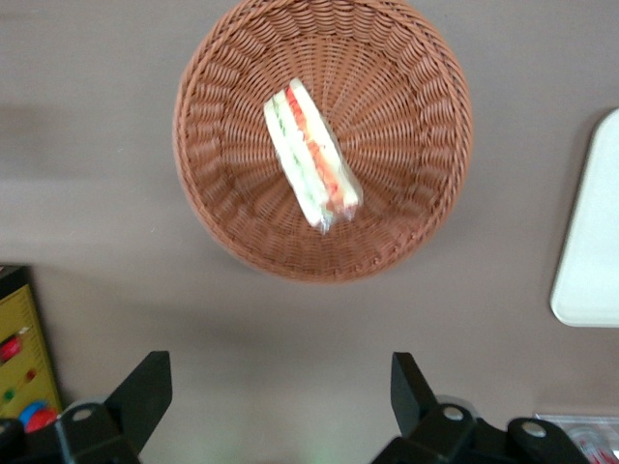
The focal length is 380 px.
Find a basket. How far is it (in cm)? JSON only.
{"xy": [232, 232], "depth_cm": 41.6}
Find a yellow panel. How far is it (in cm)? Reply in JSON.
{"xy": [19, 358], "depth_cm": 47.1}
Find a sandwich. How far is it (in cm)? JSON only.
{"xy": [312, 156], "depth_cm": 33.2}
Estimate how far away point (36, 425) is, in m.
0.489
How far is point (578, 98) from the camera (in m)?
0.394
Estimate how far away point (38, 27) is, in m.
0.391
